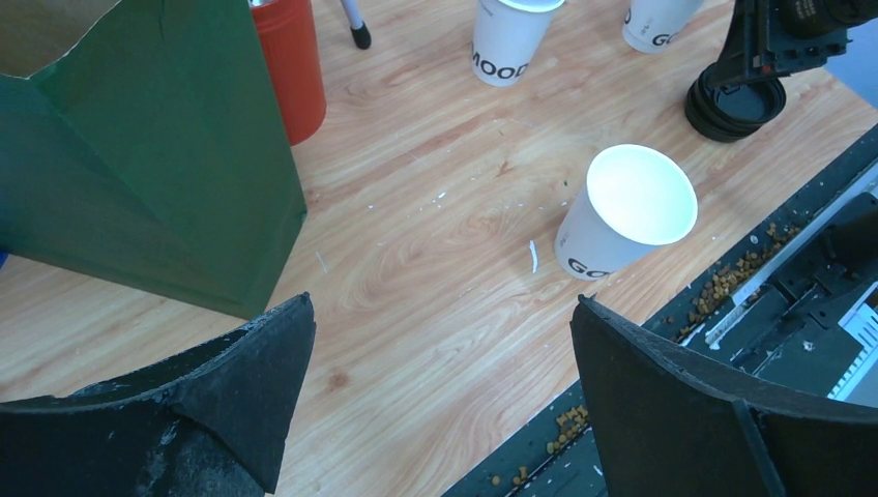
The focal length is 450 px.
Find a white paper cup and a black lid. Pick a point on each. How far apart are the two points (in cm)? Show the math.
White paper cup: pixel (632, 214), depth ≈ 33.9 cm
Black lid: pixel (730, 111), depth ≈ 50.0 cm
Gap in the image plane ≈ 22.2 cm
Depth gap = 50.0 − 33.9 = 16.1 cm
Distance = √(gap in the image plane² + depth gap²) = √(22.2² + 16.1²) = 27.4 cm
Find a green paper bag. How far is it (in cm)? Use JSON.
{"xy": [153, 199], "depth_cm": 19.1}
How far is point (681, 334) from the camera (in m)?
0.433
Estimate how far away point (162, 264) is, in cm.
27.0
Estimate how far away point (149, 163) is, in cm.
18.0
